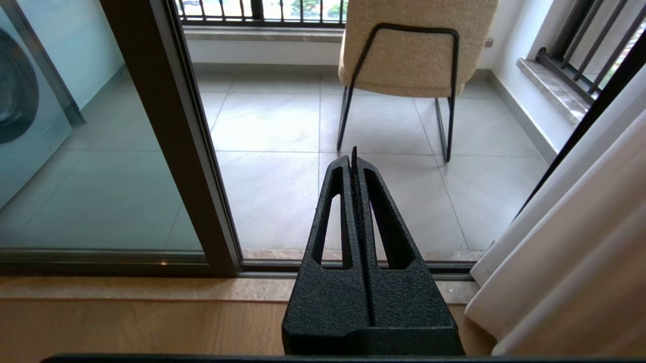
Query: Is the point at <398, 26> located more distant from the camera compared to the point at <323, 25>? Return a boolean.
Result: False
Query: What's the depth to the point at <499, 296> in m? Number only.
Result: 0.93
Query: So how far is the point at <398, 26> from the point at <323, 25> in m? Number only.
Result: 1.14
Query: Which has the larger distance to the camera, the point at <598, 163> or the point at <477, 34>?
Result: point at <477, 34>
